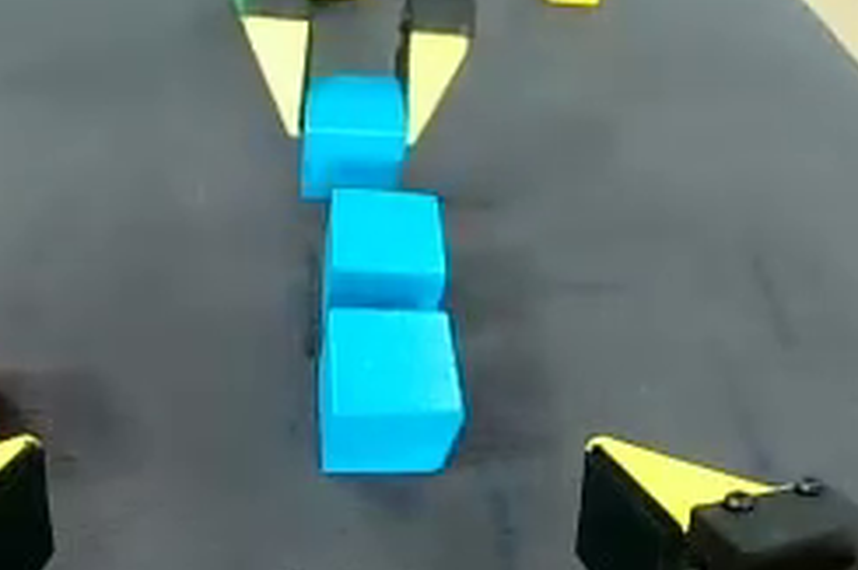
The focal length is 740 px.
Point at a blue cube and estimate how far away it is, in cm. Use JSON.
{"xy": [393, 407], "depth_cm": 15.7}
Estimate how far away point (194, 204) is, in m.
0.239
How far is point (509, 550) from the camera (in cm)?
16.0
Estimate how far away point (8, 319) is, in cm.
19.5
